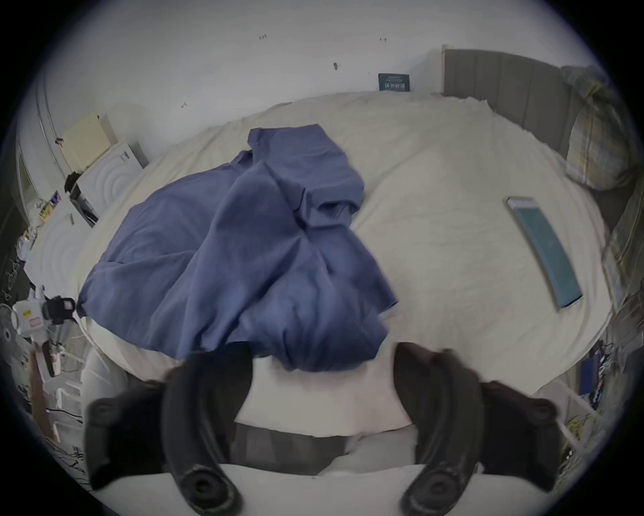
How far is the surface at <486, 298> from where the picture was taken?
4.9 inches
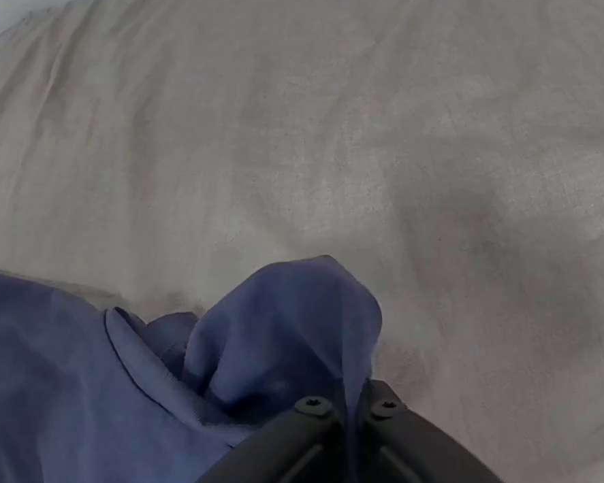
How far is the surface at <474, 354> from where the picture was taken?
5.7 inches
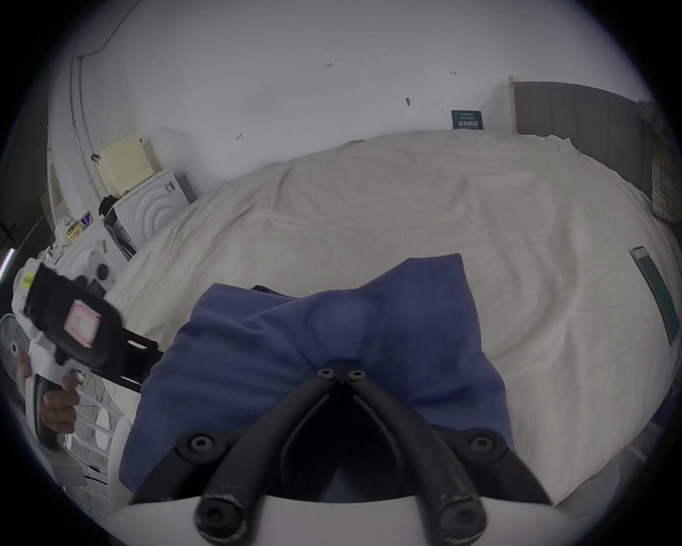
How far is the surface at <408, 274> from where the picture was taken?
5.4 inches
